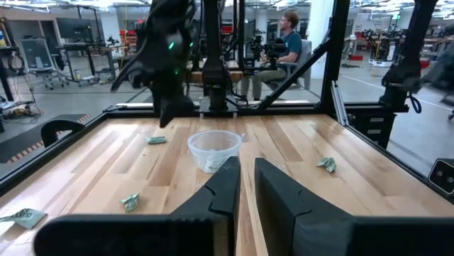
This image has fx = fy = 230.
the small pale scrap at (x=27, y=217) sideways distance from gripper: 11.8 inches left.
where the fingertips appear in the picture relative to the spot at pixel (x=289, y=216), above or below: Above.
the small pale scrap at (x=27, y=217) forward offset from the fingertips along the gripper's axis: 6.5 inches.
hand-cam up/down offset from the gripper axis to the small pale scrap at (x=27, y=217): 6.8 inches down.
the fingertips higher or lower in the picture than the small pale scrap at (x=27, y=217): Higher.
